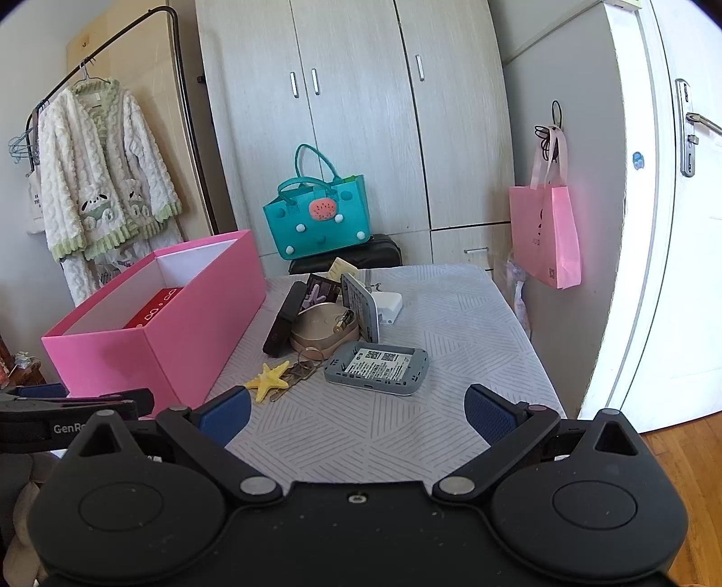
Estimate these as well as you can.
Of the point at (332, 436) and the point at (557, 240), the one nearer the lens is the point at (332, 436).
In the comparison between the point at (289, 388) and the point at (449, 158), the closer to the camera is the point at (289, 388).
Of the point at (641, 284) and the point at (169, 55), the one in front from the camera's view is the point at (641, 284).
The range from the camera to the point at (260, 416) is 29 cm.
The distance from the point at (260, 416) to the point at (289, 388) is 4 cm.
